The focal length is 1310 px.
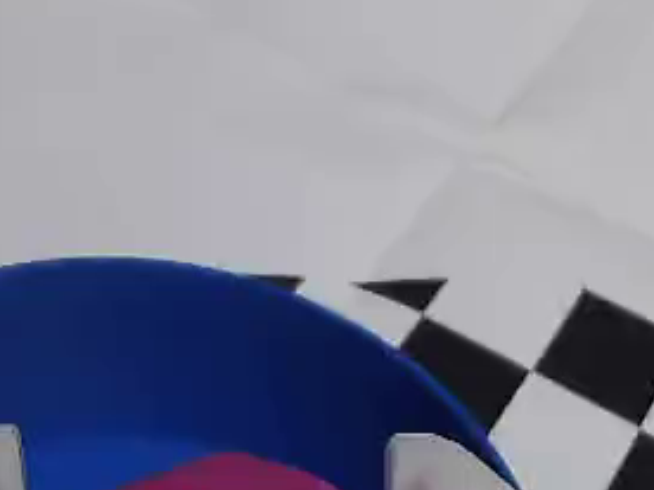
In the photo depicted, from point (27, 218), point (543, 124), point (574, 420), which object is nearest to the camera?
point (574, 420)

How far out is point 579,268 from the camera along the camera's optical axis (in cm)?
22.1

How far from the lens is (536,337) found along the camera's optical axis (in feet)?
0.69

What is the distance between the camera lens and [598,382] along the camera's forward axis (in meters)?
0.20

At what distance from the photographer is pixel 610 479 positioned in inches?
7.58

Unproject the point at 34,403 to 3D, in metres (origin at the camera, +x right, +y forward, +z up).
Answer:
(-0.042, 0.182, -0.023)

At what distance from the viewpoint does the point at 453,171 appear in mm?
235

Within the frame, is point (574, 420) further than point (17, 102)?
No

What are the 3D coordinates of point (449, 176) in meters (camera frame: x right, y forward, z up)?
(0.022, 0.234, 0.012)

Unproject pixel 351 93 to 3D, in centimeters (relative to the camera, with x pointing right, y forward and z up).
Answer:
(0.5, 24.8, 2.9)

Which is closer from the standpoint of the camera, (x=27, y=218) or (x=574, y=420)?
(x=574, y=420)

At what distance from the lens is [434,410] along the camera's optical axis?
155 millimetres

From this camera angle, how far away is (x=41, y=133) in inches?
9.32

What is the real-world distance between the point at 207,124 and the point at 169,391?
72 millimetres

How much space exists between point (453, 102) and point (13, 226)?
8.6 cm

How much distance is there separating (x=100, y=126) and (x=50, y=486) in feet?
0.26

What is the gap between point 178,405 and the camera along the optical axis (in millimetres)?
185

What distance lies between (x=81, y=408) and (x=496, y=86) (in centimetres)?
11.0

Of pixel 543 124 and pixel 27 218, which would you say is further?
pixel 543 124

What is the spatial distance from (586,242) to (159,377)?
0.08 meters

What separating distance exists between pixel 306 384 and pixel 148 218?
63 mm

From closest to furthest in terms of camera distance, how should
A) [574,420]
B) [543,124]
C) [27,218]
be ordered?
[574,420] → [27,218] → [543,124]

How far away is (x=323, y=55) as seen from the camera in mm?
255
